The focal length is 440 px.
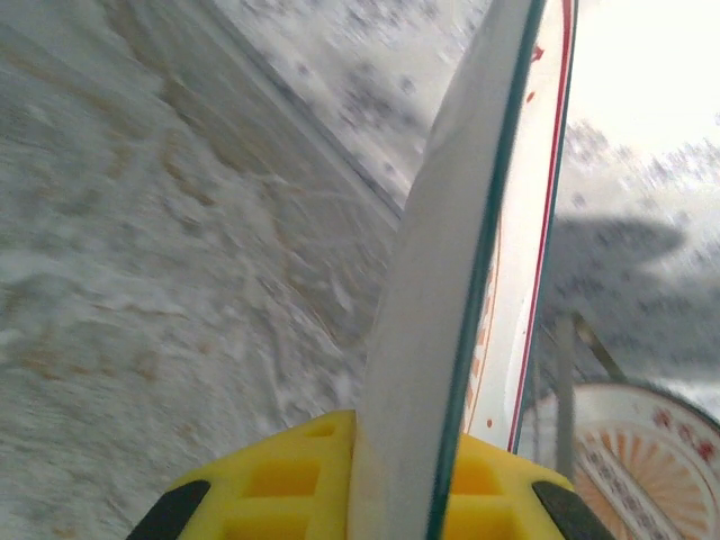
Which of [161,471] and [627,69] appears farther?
[627,69]

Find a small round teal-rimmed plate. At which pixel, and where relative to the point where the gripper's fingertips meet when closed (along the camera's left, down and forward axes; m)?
[444,294], offset (-0.009, -0.032, -0.036)

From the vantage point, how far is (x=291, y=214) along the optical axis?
1.085 ft

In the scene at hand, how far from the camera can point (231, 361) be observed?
0.858 feet

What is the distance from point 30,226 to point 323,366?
0.189m

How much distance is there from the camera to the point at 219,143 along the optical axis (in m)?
0.299

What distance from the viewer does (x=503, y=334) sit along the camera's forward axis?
0.627 ft

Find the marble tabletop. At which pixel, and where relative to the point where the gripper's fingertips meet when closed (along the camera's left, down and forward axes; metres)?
[135,248], offset (0.126, -0.047, 0.145)

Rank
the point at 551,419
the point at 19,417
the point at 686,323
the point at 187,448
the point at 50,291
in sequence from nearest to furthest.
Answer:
the point at 19,417 < the point at 50,291 < the point at 187,448 < the point at 551,419 < the point at 686,323

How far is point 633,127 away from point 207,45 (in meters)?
0.323

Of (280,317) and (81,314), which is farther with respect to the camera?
(280,317)

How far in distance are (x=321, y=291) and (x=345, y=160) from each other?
134mm

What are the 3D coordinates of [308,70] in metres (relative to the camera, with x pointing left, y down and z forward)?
(0.047, -0.166, 0.363)

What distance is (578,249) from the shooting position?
0.437 metres

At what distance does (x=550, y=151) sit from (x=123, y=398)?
0.735 ft

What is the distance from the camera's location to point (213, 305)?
26.3 cm

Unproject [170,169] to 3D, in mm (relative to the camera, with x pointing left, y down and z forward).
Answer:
(118, -62, 266)

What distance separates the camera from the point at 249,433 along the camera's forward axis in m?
0.257

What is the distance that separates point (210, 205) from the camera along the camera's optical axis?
11.04 inches
